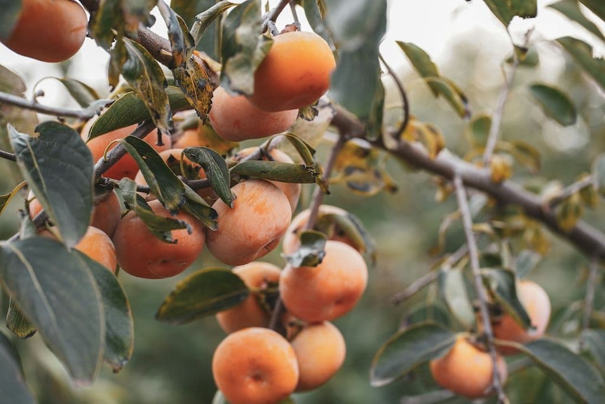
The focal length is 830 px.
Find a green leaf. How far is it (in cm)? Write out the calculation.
Location: (52, 175)
Edges: (39, 125), (82, 236)
Span in the image = √((82 - 39)² + (236 - 125)²) = 119 px
Real span ≈ 8.0 cm
Distance from the camera = focal length · real span / span in the image = 830 · 8.0 / 119 = 55.8 cm
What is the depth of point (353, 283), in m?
0.810
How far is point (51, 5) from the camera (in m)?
0.584
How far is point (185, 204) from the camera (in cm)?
62.4
